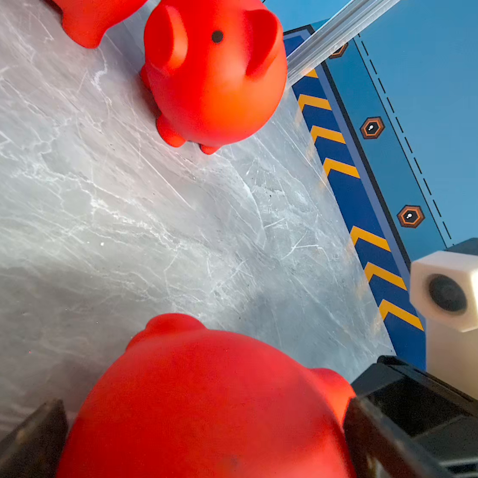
shift to point the gripper at the pig @ (89, 16) (meters; use signs: + is left and down): 0.076, -0.131
the gripped red piggy bank @ (209, 424) from gripper fingertips (meters): 0.025
remaining stroke from the gripper tips to the pig @ (89, 16) (meters): 0.167
